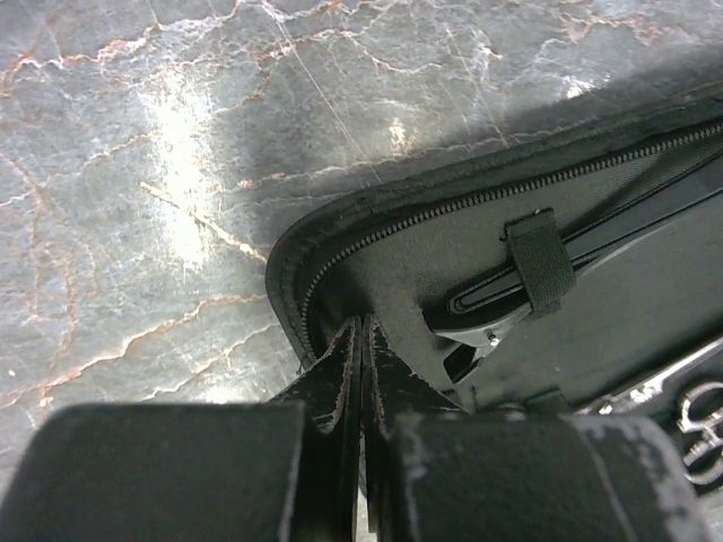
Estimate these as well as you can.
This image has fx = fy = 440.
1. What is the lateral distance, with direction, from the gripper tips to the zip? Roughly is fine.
4 inches to the right
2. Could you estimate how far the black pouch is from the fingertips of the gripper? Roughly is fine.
1 inch
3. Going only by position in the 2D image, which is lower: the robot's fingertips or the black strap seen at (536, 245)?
the robot's fingertips
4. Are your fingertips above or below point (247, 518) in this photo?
above
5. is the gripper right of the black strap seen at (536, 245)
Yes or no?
no
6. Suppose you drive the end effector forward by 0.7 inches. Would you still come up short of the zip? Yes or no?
yes
